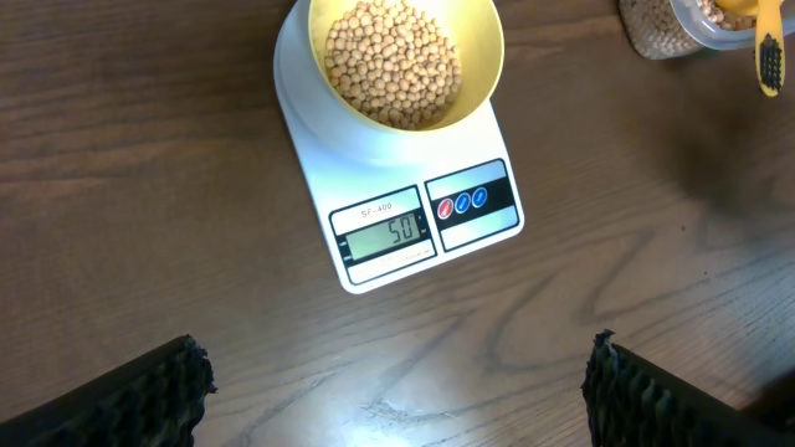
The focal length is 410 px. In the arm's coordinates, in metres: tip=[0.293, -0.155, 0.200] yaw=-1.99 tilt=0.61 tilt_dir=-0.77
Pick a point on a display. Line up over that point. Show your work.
Display: at (388, 232)
Spot straight below the gripper: (331, 300)
Error right in the picture ≈ 0.037 m
Error up in the picture ≈ 0.049 m
Picture right, in the arm's axes = (cos(yaw), sin(yaw)) = (cos(-1.99), sin(-1.99)) = (-0.407, -0.913)
Picture up, in the arm's axes = (-sin(yaw), cos(yaw)) = (0.913, -0.407)
Move = error right × picture right + error up × picture up = 0.037 × (-0.407, -0.913) + 0.049 × (0.913, -0.407) = (0.030, -0.054) m
New position = tip + move = (0.293, -0.155) + (0.030, -0.054) = (0.323, -0.209) m
Length of the move = √(0.030² + (-0.054)²) = 0.062 m
Lined up before the move (within 0.02 m)? 0.062 ≥ 0.02, so no
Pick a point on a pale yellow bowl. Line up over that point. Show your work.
Pale yellow bowl: at (478, 75)
Spot straight below the gripper: (331, 300)
Error right in the picture ≈ 0.086 m
Error up in the picture ≈ 0.151 m
Picture right, in the arm's axes = (cos(yaw), sin(yaw)) = (cos(-1.99), sin(-1.99)) = (-0.407, -0.913)
Picture up, in the arm's axes = (-sin(yaw), cos(yaw)) = (0.913, -0.407)
Move = error right × picture right + error up × picture up = 0.086 × (-0.407, -0.913) + 0.151 × (0.913, -0.407) = (0.103, -0.140) m
New position = tip + move = (0.293, -0.155) + (0.103, -0.140) = (0.396, -0.295) m
Length of the move = √(0.103² + (-0.140)²) = 0.174 m
Lined up before the move (within 0.02 m)? 0.174 ≥ 0.02, so no
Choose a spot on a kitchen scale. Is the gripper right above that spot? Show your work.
Kitchen scale: at (410, 186)
Spot straight below the gripper: (331, 300)
Error right in the picture ≈ 0.052 m
Error up in the picture ≈ 0.082 m
Picture right, in the arm's axes = (cos(yaw), sin(yaw)) = (cos(-1.99), sin(-1.99)) = (-0.407, -0.913)
Picture up, in the arm's axes = (-sin(yaw), cos(yaw)) = (0.913, -0.407)
Move = error right × picture right + error up × picture up = 0.052 × (-0.407, -0.913) + 0.082 × (0.913, -0.407) = (0.054, -0.081) m
New position = tip + move = (0.293, -0.155) + (0.054, -0.081) = (0.347, -0.236) m
Length of the move = √(0.054² + (-0.081)²) = 0.097 m
Lined up (within 0.02 m)? 0.097 ≥ 0.02, so no
